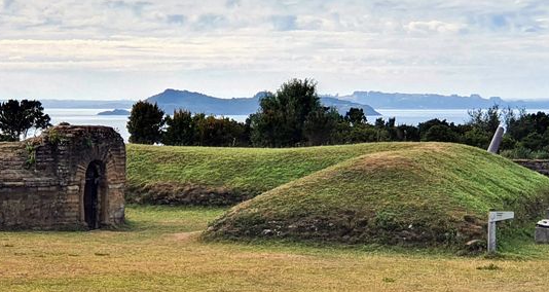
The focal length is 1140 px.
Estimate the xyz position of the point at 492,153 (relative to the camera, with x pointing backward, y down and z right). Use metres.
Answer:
(-38.06, 0.27, 7.12)

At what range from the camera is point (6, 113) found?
183 feet

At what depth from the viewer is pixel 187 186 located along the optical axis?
35.4m

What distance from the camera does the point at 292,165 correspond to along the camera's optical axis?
3615 centimetres

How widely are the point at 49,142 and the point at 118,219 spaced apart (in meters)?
2.89

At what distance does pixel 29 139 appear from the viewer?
1179 inches

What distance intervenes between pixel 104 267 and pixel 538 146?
128 ft

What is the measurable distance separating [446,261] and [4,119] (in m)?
37.0

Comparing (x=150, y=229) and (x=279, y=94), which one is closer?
(x=150, y=229)

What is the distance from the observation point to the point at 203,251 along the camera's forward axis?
2412 cm

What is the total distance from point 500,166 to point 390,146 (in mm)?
3563

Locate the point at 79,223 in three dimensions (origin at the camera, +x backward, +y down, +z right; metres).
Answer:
(-28.97, 1.98, -4.98)

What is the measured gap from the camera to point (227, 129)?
56.2 metres

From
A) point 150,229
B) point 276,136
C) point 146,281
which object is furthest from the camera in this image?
point 276,136

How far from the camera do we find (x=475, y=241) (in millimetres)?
24280

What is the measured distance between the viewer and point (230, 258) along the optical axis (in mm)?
22782

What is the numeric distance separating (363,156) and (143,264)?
10.5 m

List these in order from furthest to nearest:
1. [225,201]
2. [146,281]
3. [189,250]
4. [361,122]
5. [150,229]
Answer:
[361,122]
[225,201]
[150,229]
[189,250]
[146,281]

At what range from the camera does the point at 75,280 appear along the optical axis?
757 inches

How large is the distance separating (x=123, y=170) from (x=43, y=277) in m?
11.5

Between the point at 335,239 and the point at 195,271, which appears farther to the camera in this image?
the point at 335,239

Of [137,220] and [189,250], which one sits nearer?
[189,250]

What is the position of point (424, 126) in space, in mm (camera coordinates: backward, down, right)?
(-63754, -1029, 8194)
